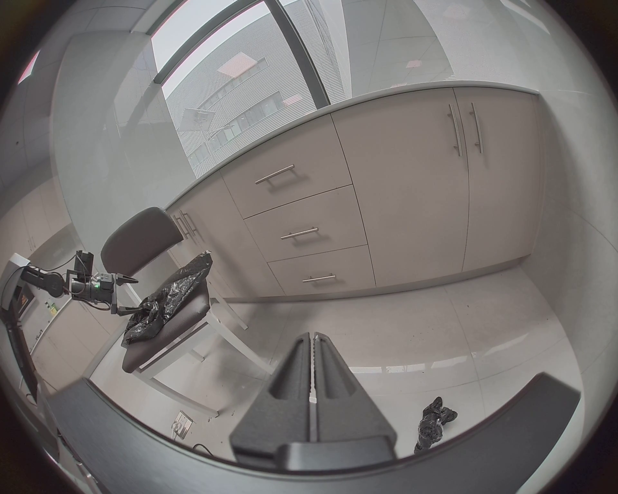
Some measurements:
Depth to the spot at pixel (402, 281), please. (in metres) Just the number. 0.632
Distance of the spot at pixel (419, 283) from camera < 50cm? No
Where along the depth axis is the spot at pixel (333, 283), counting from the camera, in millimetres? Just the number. 727
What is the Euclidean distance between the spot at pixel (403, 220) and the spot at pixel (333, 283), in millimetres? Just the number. 392
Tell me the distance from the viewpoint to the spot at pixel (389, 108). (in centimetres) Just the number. 34.5
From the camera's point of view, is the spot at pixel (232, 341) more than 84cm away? No
